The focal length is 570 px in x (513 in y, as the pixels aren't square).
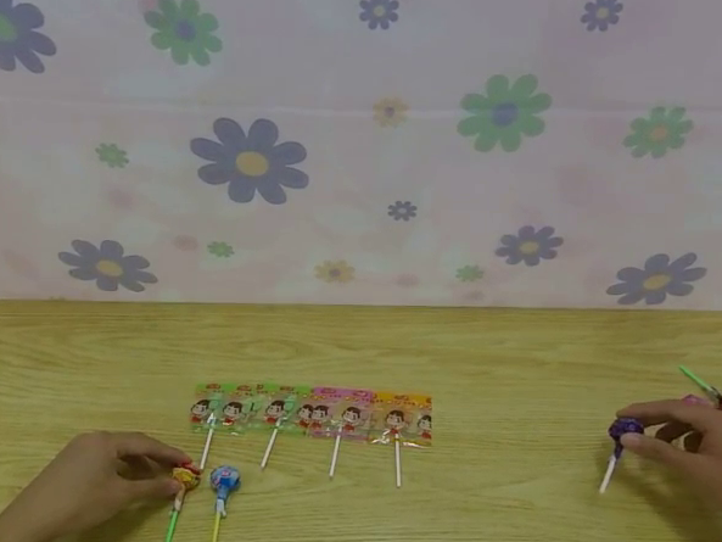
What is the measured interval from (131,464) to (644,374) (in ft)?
1.698

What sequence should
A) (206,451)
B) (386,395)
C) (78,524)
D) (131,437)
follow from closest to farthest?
(78,524) → (131,437) → (206,451) → (386,395)

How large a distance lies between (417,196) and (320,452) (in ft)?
0.899

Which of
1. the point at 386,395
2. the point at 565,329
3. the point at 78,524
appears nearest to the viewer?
the point at 78,524

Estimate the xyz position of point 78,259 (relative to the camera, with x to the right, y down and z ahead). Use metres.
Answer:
(-0.299, -0.012, 0.610)

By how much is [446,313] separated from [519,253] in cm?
11.9

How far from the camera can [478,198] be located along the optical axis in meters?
0.529

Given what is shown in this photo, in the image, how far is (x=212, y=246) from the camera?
58.9 cm

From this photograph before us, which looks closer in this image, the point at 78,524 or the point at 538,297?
the point at 78,524

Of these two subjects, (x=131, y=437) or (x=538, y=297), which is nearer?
(x=131, y=437)

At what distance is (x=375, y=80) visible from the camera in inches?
17.47

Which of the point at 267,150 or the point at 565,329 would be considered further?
the point at 565,329

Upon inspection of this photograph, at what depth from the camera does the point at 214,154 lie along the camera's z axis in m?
0.498

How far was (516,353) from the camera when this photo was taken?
610 millimetres

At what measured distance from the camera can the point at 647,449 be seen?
0.453 metres

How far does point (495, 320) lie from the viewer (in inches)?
25.37

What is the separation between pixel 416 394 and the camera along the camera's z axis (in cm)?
56.5

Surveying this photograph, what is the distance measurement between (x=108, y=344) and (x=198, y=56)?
358 mm

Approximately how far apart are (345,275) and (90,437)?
303 mm

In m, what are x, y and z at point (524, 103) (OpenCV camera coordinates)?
(0.128, -0.144, 0.464)

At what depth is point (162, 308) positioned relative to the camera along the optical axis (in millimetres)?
663

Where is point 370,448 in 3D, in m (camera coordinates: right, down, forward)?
(0.009, 0.182, 0.514)

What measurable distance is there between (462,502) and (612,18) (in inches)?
16.81
